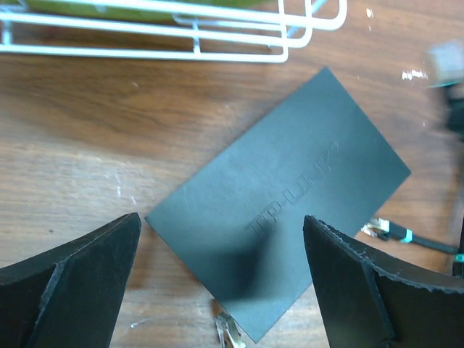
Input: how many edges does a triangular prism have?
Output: nine edges
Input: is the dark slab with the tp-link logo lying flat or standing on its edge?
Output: lying flat
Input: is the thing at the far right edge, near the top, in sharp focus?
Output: no, it looks quite blurry.
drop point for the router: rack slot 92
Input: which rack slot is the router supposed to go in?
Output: it should go in rack slot 92.
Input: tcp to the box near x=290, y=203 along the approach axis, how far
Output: 1 inch
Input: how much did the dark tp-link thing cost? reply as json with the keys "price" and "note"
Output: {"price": null, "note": "can't tell the price from a photo"}
